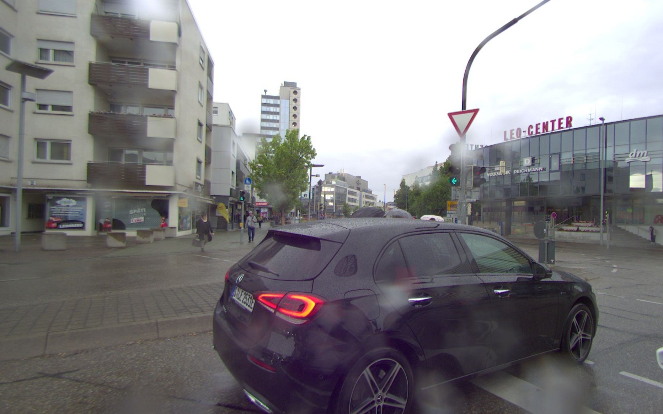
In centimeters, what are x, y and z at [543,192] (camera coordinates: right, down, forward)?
(2474, -160, 4060)

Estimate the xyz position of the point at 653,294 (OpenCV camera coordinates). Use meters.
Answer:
(7.00, 1.83, 7.51)

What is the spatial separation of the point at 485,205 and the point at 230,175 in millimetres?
45780

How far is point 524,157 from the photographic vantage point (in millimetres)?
42157

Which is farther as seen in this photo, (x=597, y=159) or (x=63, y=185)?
(x=597, y=159)

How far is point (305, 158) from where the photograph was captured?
98.8 ft

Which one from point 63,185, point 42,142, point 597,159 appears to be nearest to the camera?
point 63,185

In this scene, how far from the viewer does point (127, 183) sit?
20968mm

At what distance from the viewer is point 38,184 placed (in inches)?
798

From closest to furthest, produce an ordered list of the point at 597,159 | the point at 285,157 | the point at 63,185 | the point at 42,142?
the point at 63,185 < the point at 42,142 < the point at 285,157 < the point at 597,159

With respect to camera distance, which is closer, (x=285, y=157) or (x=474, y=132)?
(x=474, y=132)

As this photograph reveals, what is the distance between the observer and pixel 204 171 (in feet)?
101

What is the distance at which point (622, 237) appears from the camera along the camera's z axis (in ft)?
119

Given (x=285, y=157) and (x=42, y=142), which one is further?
(x=285, y=157)

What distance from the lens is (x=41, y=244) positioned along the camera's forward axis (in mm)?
12622

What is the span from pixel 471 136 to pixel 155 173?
1827cm

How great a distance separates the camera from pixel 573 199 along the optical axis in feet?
141

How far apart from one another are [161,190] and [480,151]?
18.5 m

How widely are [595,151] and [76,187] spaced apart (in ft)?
149

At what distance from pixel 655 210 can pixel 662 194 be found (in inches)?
65.9

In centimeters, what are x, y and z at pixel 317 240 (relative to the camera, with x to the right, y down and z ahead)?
(-9, 22, 231)

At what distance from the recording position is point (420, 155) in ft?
31.3

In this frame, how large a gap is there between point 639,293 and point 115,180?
76.9ft
